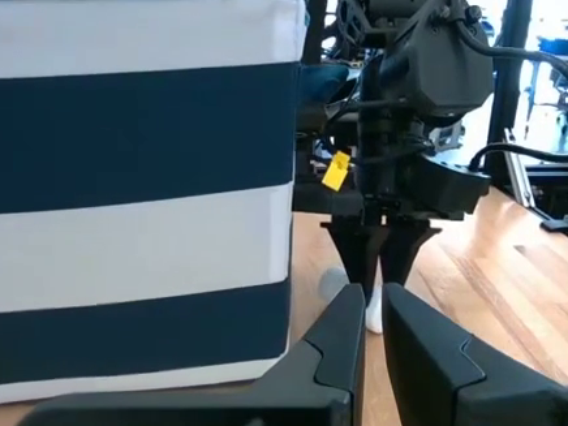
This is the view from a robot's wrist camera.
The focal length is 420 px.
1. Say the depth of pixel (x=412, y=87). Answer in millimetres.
244
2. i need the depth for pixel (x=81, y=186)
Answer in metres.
0.214
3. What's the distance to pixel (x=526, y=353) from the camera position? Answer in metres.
0.329
